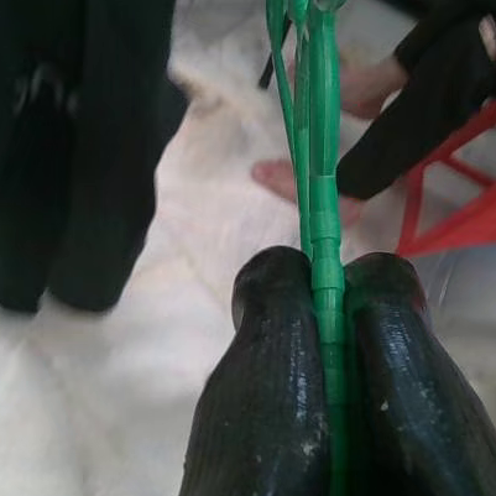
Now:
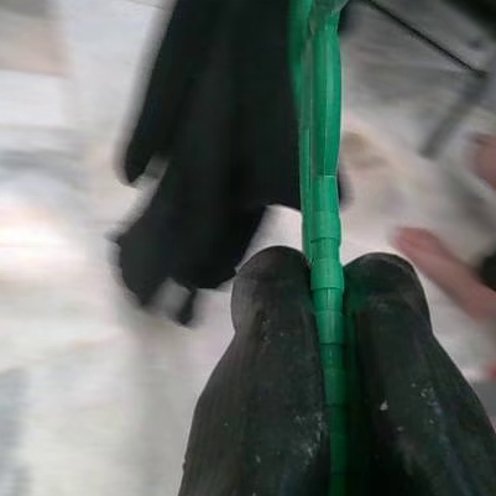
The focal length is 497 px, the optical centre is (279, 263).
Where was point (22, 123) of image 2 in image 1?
out of view
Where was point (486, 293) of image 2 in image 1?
[347, 203]
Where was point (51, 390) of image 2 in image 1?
out of view
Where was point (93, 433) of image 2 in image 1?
[6, 454]
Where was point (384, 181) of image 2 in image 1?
[228, 122]
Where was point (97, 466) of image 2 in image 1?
[21, 483]
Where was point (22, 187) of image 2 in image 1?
out of view
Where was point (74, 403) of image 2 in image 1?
out of view
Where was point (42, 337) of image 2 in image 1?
out of view
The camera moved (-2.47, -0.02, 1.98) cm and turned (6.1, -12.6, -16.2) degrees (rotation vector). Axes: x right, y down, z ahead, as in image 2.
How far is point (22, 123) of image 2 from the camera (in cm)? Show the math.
Match in image 1: out of view, so can't triangulate
Estimated depth ~ 81.1 cm
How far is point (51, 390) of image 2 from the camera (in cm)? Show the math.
Match in image 1: out of view, so can't triangulate
Estimated depth ~ 67.6 cm
